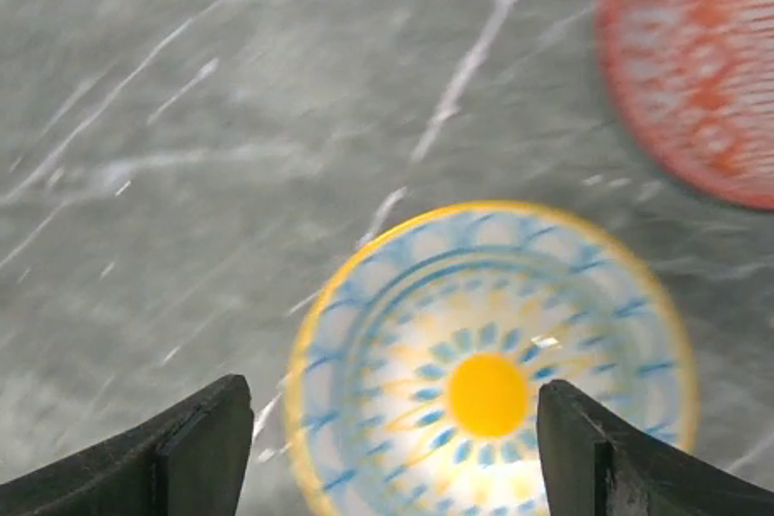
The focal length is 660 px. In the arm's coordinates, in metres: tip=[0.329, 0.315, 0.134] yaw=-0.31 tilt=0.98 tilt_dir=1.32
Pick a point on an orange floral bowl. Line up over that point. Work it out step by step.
Orange floral bowl: at (773, 37)
Spot straight below the gripper: (435, 379)
Error right in the picture ≈ 0.126 m
Error up in the picture ≈ 0.125 m
Picture right, in the arm's axes = (cos(yaw), sin(yaw)) = (cos(-0.31), sin(-0.31)) = (0.952, -0.305)
Picture up, in the arm's axes = (-sin(yaw), cos(yaw)) = (0.305, 0.952)
Move = error right × picture right + error up × picture up = 0.126 × (0.952, -0.305) + 0.125 × (0.305, 0.952) = (0.158, 0.081) m
Goal = tip + move = (0.329, 0.315) + (0.158, 0.081) = (0.487, 0.396) m
Distance to move = √(0.158² + 0.081²) = 0.178 m
Lined up before moving (within 0.02 m)? 0.178 ≥ 0.02, so no
